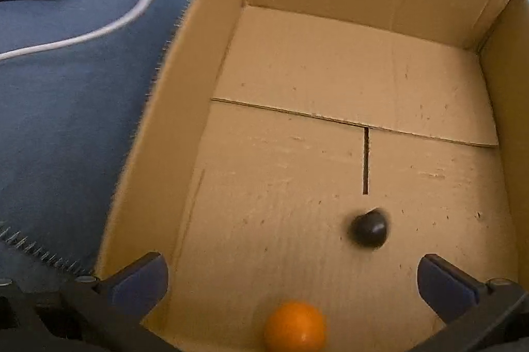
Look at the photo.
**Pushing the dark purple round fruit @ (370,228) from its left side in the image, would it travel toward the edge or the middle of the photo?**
the edge

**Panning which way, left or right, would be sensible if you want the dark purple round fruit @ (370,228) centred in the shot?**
right

